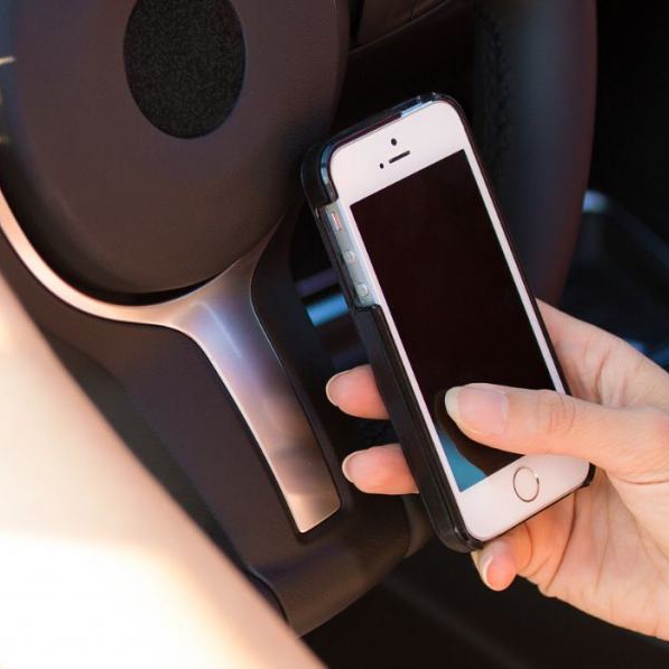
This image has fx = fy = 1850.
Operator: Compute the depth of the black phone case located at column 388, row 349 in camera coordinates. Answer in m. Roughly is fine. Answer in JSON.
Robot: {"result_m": 0.51}
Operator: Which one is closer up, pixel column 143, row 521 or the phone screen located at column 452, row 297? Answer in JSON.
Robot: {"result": "pixel column 143, row 521"}
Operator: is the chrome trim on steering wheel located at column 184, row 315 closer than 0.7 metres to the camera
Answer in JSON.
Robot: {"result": true}
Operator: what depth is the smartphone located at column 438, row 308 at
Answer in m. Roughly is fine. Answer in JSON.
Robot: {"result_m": 0.52}
